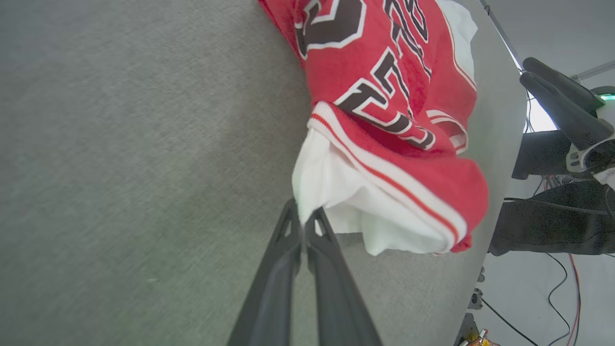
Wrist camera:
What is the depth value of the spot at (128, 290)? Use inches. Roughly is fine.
5
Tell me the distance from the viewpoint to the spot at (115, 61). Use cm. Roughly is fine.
15
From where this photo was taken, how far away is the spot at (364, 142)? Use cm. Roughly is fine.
12
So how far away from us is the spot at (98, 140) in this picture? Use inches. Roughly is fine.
5
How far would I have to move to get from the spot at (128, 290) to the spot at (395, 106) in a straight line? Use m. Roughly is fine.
0.18
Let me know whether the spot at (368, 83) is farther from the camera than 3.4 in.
Yes.
